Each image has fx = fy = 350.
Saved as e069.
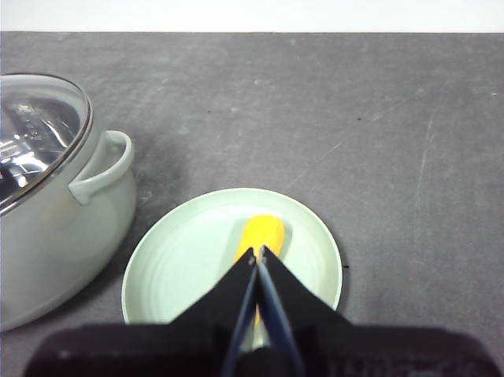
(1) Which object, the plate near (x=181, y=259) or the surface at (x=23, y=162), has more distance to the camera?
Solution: My answer is the surface at (x=23, y=162).
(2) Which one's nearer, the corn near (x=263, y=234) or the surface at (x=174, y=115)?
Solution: The corn near (x=263, y=234) is the nearer one.
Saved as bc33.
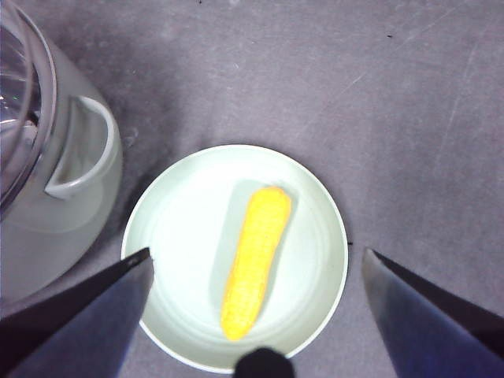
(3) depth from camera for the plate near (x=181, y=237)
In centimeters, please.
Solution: Somewhere near 34.2 cm.
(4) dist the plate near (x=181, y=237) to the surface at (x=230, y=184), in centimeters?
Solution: I'd say 7.0 cm.
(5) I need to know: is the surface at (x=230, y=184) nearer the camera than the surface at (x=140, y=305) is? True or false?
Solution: False
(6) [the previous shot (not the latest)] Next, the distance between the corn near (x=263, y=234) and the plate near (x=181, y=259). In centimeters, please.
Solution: I get 9.4 cm.
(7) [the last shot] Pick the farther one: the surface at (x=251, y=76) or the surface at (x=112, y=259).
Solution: Looks like the surface at (x=251, y=76).
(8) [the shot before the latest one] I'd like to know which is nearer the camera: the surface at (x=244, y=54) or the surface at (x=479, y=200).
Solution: It's the surface at (x=479, y=200).
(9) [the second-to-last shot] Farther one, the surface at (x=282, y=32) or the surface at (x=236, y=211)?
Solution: The surface at (x=282, y=32) is farther.
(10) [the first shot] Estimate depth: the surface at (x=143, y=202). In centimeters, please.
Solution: Somewhere near 43.2 cm.
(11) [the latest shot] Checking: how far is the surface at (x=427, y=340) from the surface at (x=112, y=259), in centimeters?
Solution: My estimate is 31.5 cm.
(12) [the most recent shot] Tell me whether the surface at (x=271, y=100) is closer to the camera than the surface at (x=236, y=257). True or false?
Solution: False
